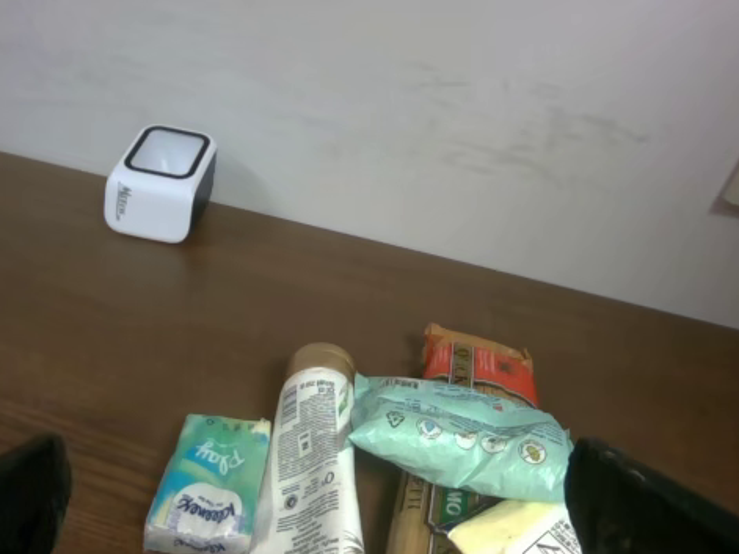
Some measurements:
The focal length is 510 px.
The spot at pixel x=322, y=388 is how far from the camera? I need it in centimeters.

About 29.8 centimeters

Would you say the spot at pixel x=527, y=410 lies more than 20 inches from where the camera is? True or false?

False

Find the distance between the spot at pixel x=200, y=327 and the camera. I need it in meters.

About 0.404 meters

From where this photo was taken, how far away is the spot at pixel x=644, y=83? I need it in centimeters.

About 54.6 centimeters

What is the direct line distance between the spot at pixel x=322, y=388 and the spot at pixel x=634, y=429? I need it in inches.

About 10.9 inches

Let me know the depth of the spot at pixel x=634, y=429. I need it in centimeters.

About 42.8 centimeters

